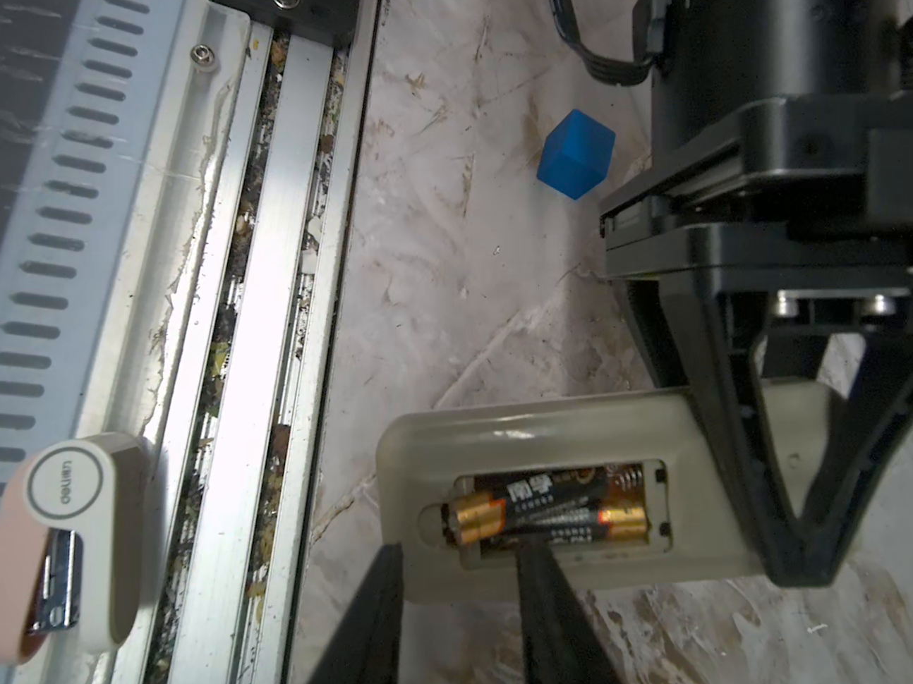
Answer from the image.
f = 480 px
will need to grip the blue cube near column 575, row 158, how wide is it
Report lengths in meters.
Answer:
0.039 m
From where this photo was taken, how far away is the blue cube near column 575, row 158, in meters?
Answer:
0.259 m
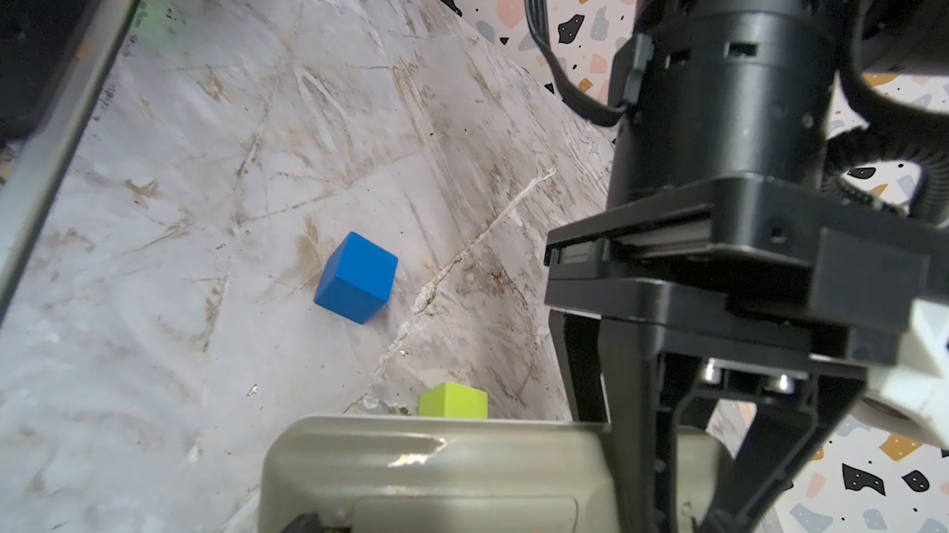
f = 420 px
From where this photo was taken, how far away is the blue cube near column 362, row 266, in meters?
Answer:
0.221 m
